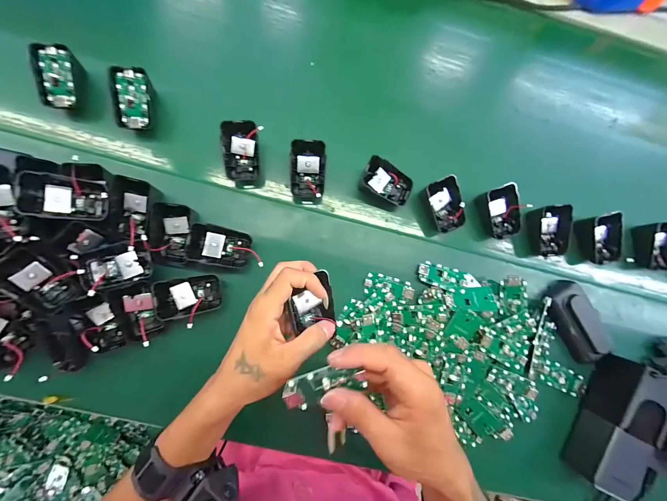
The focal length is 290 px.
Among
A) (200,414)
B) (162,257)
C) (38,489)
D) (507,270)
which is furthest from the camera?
(38,489)

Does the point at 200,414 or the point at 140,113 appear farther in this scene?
the point at 140,113

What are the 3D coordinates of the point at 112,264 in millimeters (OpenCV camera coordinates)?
(-248, 16, 327)

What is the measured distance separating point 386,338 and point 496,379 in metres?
0.15

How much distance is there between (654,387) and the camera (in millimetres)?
346

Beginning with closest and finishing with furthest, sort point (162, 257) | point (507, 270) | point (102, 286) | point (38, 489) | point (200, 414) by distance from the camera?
1. point (200, 414)
2. point (102, 286)
3. point (162, 257)
4. point (507, 270)
5. point (38, 489)

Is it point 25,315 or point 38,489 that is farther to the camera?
point 38,489

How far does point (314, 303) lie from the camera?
0.949 ft

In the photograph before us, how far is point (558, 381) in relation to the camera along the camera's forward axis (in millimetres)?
395

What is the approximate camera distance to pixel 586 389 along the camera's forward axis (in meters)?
0.39

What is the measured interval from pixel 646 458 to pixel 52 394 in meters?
0.70

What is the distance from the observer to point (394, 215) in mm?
401

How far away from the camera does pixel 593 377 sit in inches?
15.53

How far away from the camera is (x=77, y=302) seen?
1.046 ft

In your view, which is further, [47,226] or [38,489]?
[38,489]

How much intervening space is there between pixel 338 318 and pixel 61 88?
43.9 cm

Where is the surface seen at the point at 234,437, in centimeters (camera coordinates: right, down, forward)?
(-12.2, 22.9, 35.9)

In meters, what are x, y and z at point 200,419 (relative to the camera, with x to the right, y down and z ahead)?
(-0.111, 0.140, 0.243)

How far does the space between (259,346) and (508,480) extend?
408 mm

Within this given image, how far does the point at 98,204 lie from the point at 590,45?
2.593ft

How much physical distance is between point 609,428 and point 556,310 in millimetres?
147

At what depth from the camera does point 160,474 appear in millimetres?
243

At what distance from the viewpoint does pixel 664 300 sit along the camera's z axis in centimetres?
41.5
